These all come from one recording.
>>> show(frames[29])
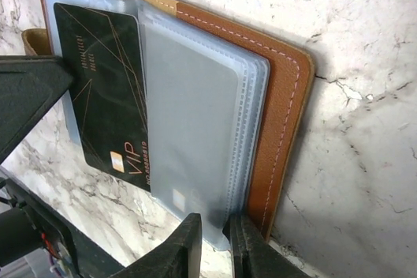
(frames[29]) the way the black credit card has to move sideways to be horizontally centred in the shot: right.
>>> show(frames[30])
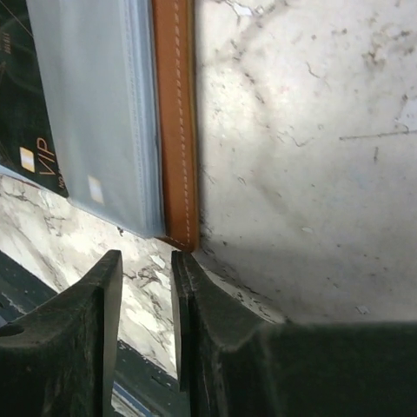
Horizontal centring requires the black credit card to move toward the right.
